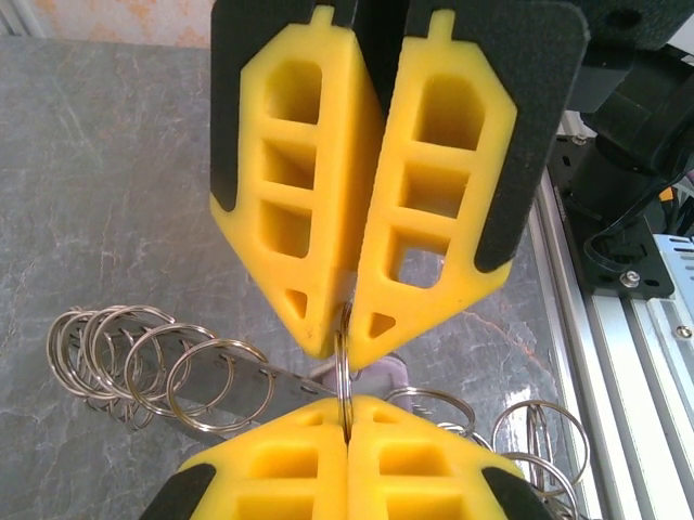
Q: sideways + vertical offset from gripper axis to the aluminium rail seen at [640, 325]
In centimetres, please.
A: 22.3 cm right, 11.2 cm down
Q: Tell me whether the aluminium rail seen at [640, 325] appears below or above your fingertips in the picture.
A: above
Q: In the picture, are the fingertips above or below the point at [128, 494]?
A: above
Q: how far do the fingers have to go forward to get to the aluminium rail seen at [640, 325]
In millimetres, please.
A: 203 mm
